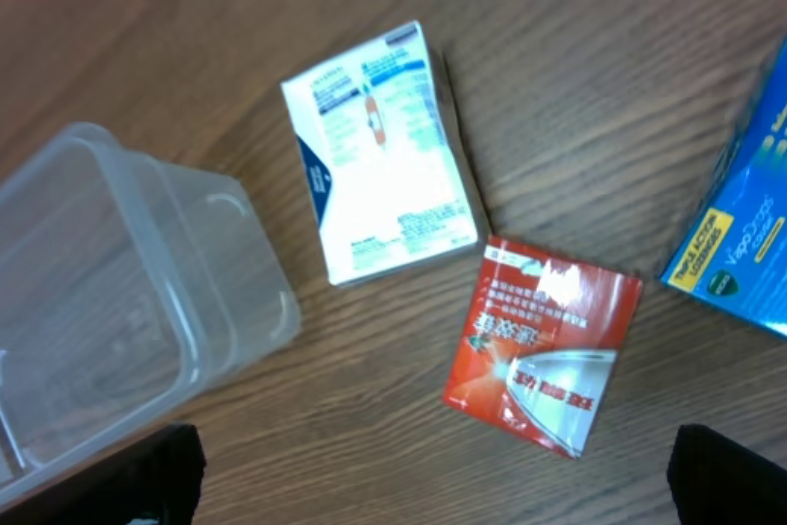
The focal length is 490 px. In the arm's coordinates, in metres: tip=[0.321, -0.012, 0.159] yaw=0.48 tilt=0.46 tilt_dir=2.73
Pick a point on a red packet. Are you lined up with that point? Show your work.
Red packet: pixel (552, 305)
Where the gripper would land: (521, 326)
Offset right in the picture ≈ 0.014 m
Offset up in the picture ≈ 0.010 m
Picture right, in the arm's axes = (cos(yaw), sin(yaw)) = (cos(0.48), sin(0.48)) = (0.887, 0.462)
Picture up, in the arm's axes = (-sin(yaw), cos(yaw)) = (-0.462, 0.887)
Move = offset right × picture right + offset up × picture up = 0.014 × (0.887, 0.462) + 0.010 × (-0.462, 0.887) = (0.008, 0.015) m
Target = tip + move = (0.321, -0.012) + (0.008, 0.015) = (0.329, 0.003) m
Distance to move = √(0.008² + 0.015²) = 0.017 m
Lined up (within 0.02 m)? 0.017 < 0.02, so yes
